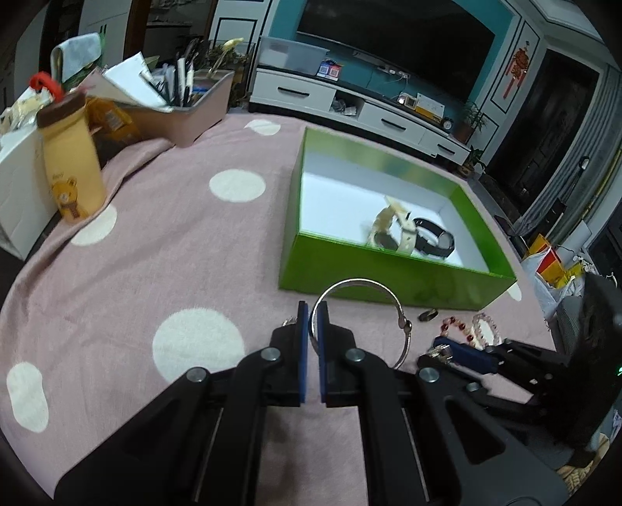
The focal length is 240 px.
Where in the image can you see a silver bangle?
(400,308)

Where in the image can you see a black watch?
(435, 238)

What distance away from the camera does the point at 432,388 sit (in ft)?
0.189

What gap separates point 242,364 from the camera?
72mm

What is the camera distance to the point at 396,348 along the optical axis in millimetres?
198

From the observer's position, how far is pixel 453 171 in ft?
6.974

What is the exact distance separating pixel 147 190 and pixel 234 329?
0.661 feet

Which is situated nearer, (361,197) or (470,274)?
(470,274)

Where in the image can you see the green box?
(389, 280)

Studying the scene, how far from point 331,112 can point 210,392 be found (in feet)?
6.259

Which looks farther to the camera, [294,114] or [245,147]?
[294,114]

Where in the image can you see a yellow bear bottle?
(70, 164)

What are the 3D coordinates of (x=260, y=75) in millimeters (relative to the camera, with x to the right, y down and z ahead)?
(-358, -1209, 1347)

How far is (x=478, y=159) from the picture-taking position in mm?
2098

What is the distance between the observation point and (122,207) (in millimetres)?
206

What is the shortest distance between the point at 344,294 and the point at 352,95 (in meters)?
1.851

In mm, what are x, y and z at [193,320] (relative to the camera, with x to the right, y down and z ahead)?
(-92, 57, 164)

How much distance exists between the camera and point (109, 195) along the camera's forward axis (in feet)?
0.670

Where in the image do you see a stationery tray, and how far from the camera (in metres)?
(183, 113), 0.272 metres

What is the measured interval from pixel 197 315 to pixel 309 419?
0.382 ft

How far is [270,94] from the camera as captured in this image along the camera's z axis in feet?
4.827

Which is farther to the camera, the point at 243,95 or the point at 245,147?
the point at 243,95

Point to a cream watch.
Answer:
(393, 226)
